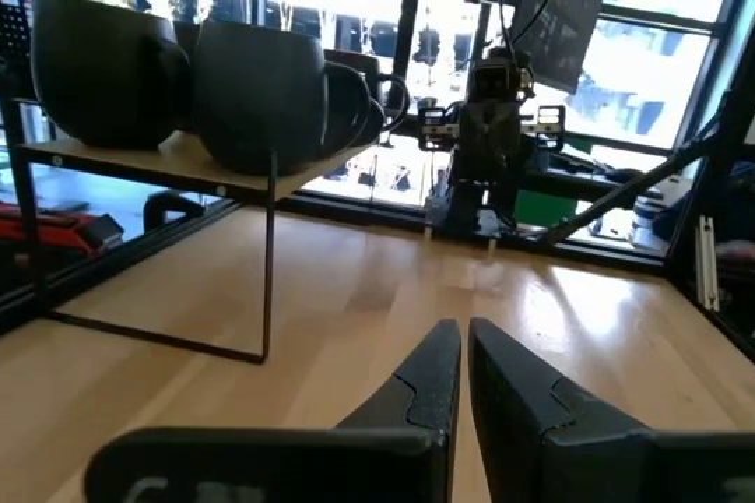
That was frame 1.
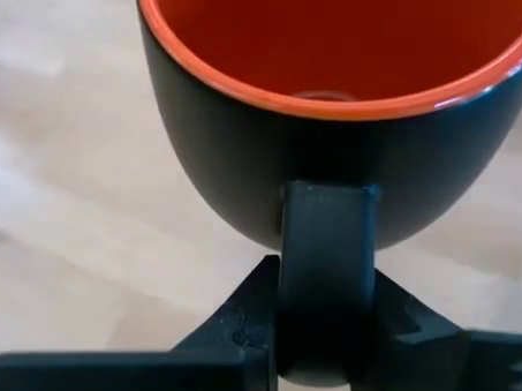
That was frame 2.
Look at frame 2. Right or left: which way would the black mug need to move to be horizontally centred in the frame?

left

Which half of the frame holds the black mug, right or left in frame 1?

left

